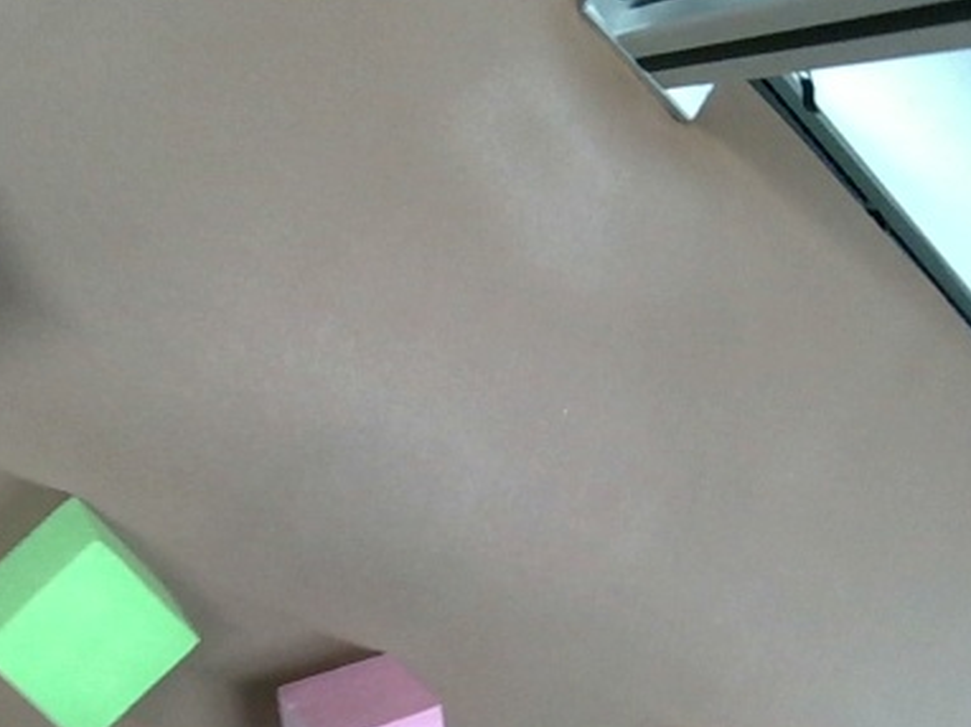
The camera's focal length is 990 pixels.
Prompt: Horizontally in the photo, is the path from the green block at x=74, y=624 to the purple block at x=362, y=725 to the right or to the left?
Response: right

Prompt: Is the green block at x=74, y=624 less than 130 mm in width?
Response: yes

